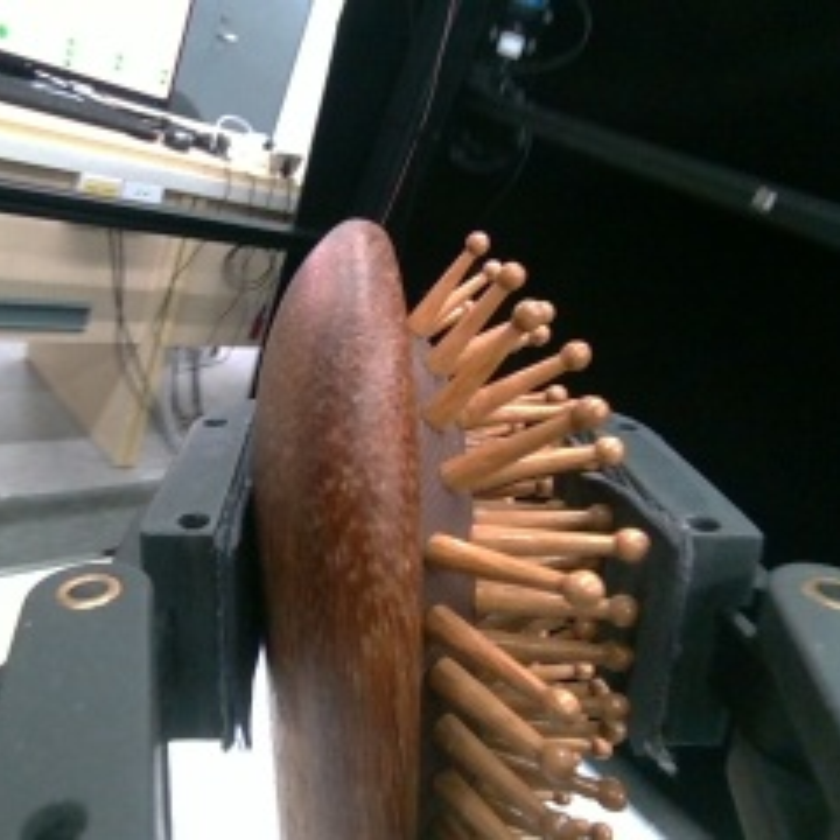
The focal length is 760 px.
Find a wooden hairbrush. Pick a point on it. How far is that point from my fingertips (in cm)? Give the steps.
Where the fingertips would meet: at (398, 470), depth ≈ 11.4 cm
Wooden hairbrush: at (449, 621), depth ≈ 8.5 cm
Ahead = object depth - fingertip depth = 8.5 - 11.4 = -2.9 cm
Right of the fingertips ≈ 0.3 cm
Down from the fingertips ≈ 1.5 cm
Distance = sqrt(ahead^2 + right^2 + down^2) = sqrt((-2.9)^2 + 0.3^2 + 1.5^2) = 3.3 cm
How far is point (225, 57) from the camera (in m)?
4.598
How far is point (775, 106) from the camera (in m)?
1.040
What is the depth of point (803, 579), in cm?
7.2
